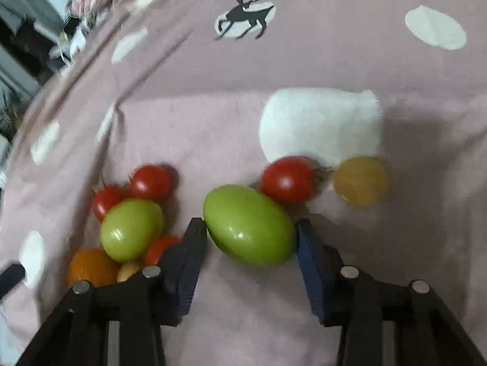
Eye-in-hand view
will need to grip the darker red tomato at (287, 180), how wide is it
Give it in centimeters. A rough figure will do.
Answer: 3 centimeters
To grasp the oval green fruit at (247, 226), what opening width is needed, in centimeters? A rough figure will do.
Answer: 3 centimeters
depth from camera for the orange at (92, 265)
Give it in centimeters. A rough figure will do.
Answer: 11 centimeters
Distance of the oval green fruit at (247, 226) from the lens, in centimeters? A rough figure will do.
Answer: 10 centimeters
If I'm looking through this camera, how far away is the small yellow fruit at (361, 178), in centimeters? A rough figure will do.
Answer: 11 centimeters
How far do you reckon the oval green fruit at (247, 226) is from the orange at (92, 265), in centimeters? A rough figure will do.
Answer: 10 centimeters
